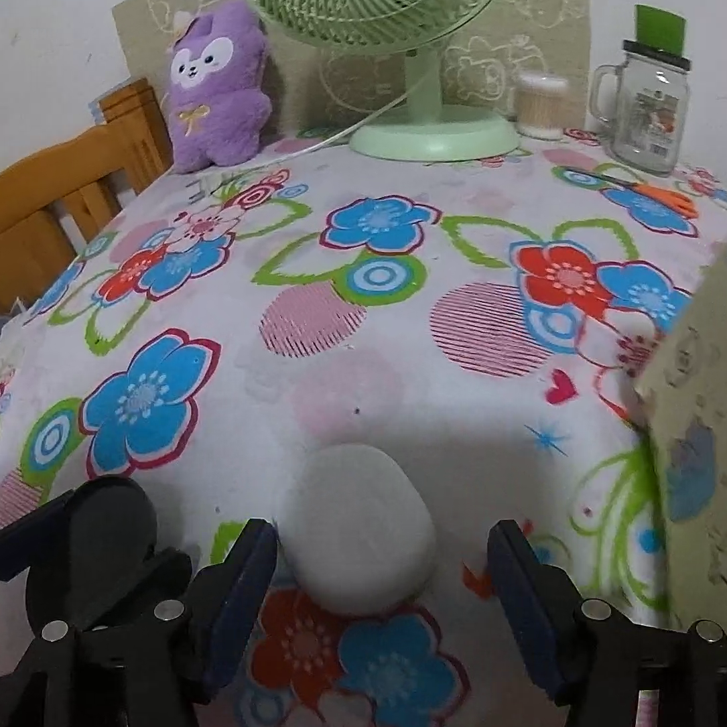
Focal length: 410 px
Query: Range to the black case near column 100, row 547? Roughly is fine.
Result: 12 centimeters
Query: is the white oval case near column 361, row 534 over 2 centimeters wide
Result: Yes
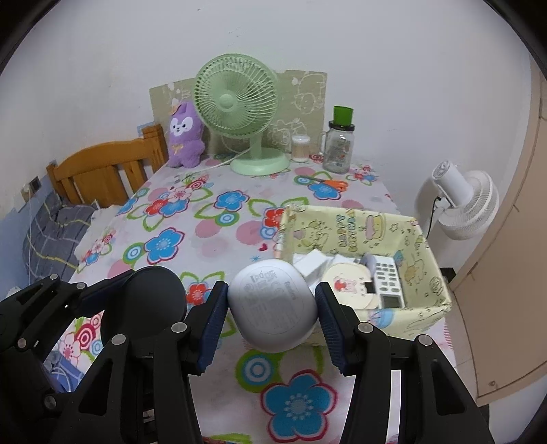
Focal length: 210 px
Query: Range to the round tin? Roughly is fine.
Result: 25 centimeters
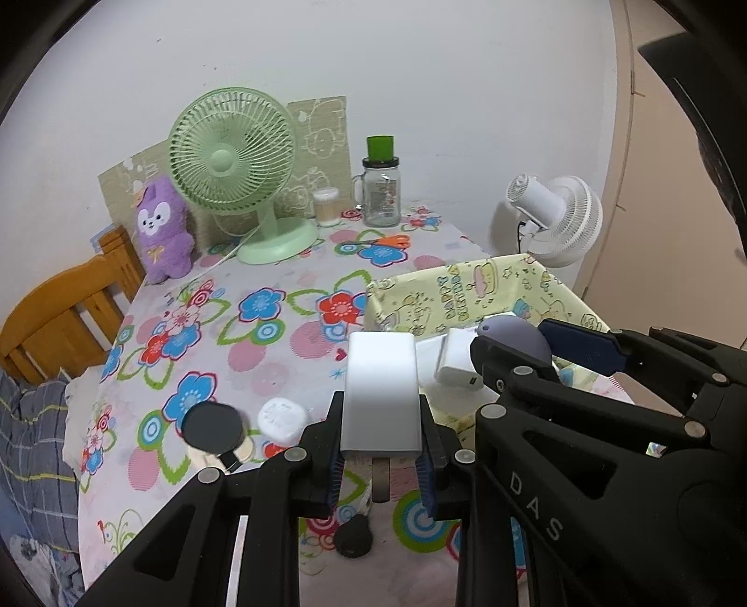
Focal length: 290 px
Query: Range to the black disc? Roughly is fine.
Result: 23 centimeters
